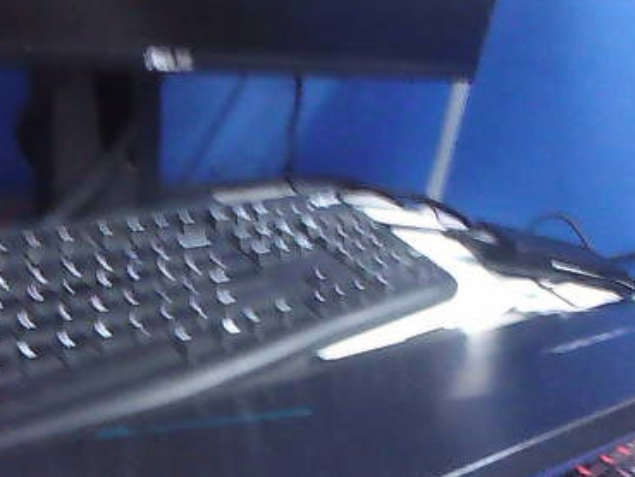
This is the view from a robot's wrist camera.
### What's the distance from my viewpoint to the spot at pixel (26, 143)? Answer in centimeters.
approx. 50.3 cm

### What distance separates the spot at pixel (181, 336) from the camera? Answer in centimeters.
approx. 40.5 cm

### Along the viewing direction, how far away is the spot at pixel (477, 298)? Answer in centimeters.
approx. 57.6 cm

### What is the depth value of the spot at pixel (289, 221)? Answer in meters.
approx. 0.562 m

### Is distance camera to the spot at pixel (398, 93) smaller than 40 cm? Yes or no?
no

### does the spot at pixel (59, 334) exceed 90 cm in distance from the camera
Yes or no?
no

